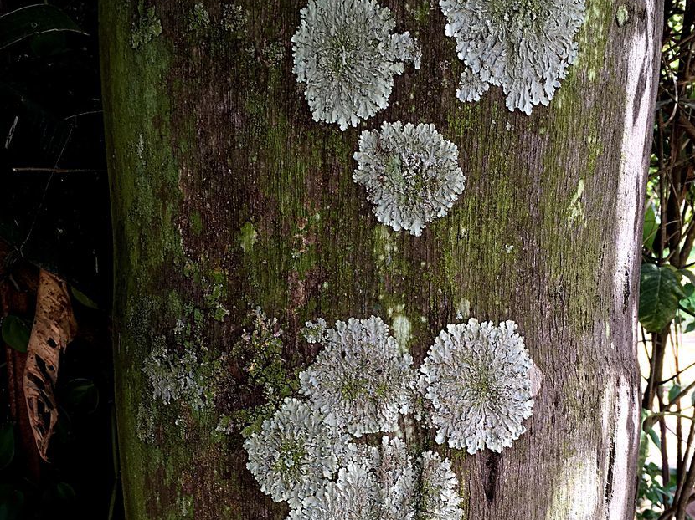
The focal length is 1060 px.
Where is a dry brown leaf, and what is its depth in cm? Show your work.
Position in the image: (46, 356)
Edges: (40, 456), (53, 275)
Apparent size = √((53 − 40)² + (456 − 275)²) = 181 px
Real size ≈ 8.7 cm
Depth = focal length × real size / apparent size = 1060 × 8.7 / 181 = 51.0 cm
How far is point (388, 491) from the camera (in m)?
0.332
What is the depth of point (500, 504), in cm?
33.8
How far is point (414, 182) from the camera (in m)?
0.326
